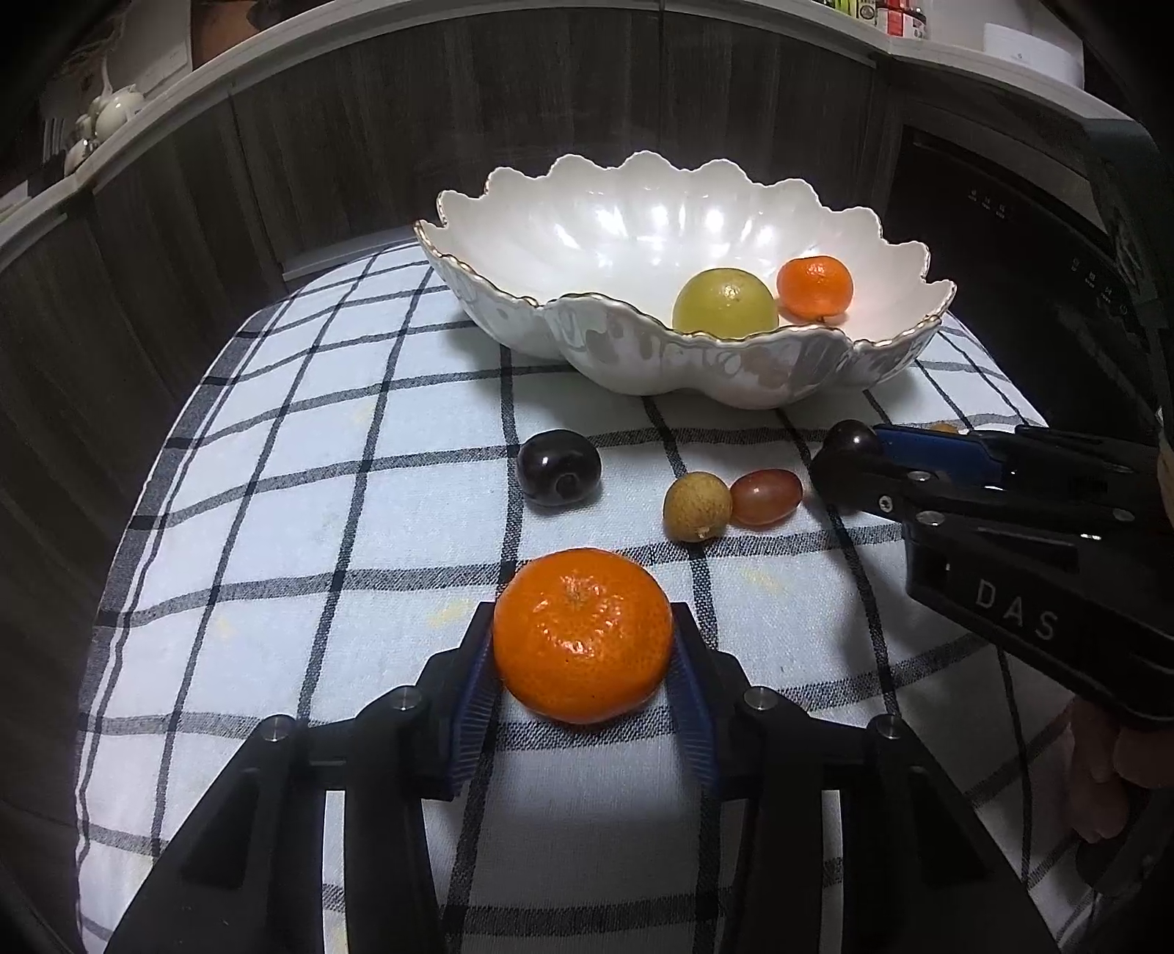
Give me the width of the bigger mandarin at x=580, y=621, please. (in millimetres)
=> approx. 41 millimetres
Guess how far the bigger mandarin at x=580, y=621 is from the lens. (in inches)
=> approx. 3.8 inches
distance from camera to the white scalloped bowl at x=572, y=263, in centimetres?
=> approx. 26.9 centimetres
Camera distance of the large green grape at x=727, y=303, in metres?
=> approx. 0.165 metres
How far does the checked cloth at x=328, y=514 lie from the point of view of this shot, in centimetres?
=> approx. 15.5 centimetres
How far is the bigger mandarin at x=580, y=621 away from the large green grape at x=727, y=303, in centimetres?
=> approx. 14.0 centimetres
